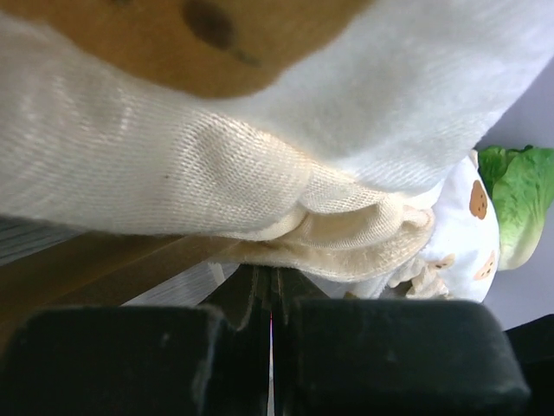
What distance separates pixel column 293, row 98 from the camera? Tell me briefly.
The estimated depth of pixel column 293, row 98 from the camera is 0.071 metres.

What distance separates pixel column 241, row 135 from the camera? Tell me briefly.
The estimated depth of pixel column 241, row 135 from the camera is 0.073 metres.

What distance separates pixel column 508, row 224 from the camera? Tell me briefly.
The estimated depth of pixel column 508, row 224 from the camera is 0.431 metres.

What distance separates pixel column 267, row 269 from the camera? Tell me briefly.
The estimated depth of pixel column 267, row 269 from the camera is 0.110 metres.

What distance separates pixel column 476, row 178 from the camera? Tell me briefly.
The estimated depth of pixel column 476, row 178 from the camera is 0.345 metres.

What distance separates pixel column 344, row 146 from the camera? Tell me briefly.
The estimated depth of pixel column 344, row 146 from the camera is 0.083 metres.

